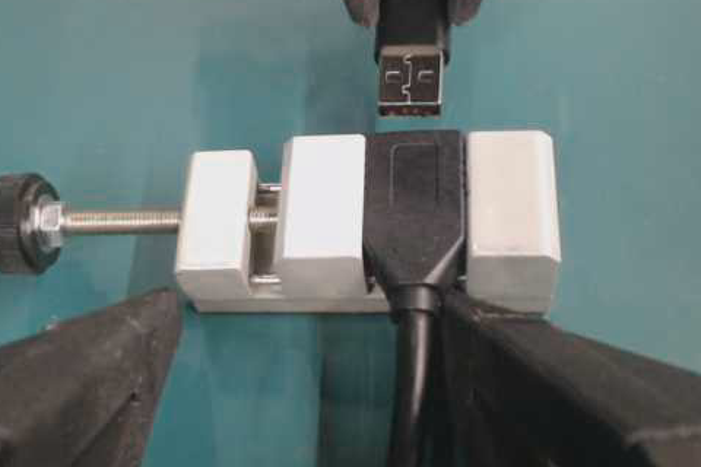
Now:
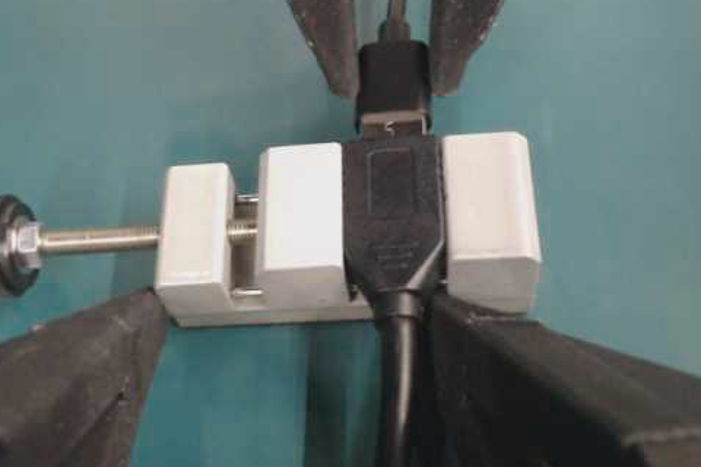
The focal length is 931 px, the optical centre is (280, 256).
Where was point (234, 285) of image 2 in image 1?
[253, 272]
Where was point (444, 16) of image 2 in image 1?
moved
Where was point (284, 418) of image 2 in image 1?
[298, 406]
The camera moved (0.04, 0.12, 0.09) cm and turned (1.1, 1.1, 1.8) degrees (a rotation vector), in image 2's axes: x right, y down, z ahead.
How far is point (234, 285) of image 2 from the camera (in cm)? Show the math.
In image 1: (253, 272)
Lens distortion: small
Without the rotation = (253, 272) rotated by (-1.1, -1.1, -1.8) degrees = (236, 291)
Disparity in y = 291 − 285 = 6 px, too small to triangulate
Depth by eye ≈ 16.7 cm
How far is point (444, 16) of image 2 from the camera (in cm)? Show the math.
In image 1: it moved, so can't triangulate
Depth by eye ≈ 14.2 cm
